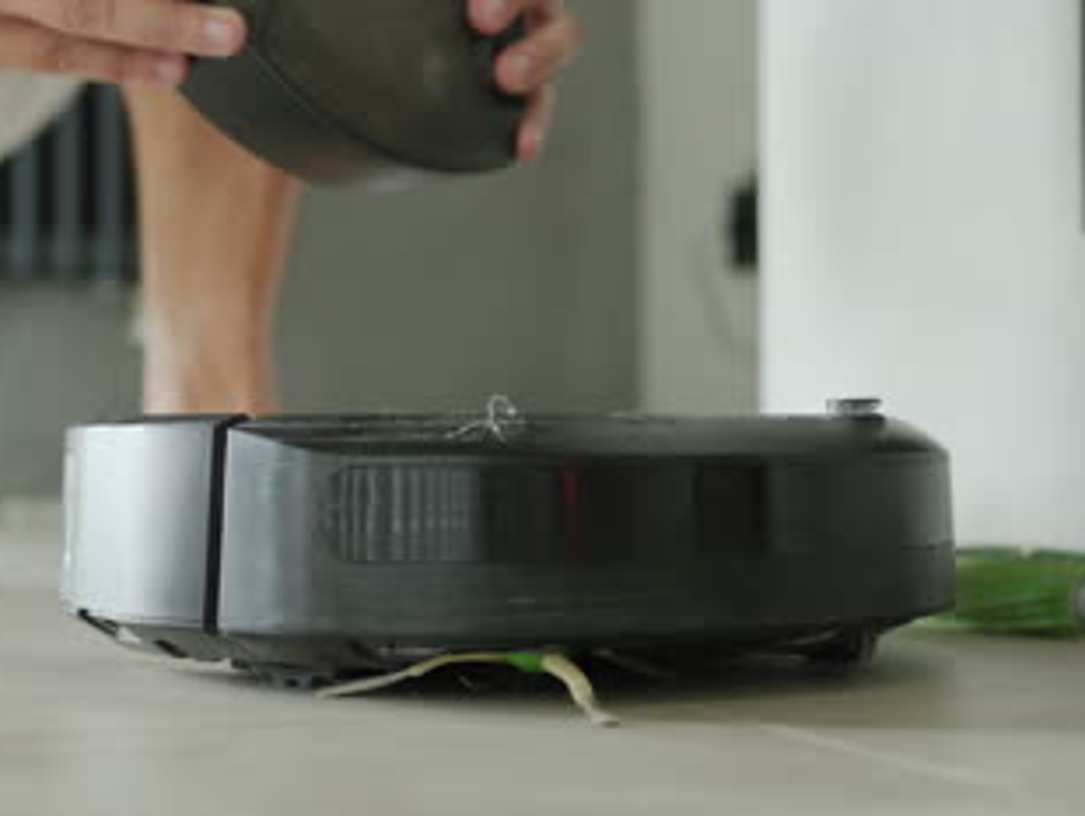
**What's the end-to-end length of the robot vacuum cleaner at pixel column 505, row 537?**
around 0.340 metres

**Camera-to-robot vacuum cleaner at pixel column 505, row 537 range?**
About 1.060 metres from the camera.

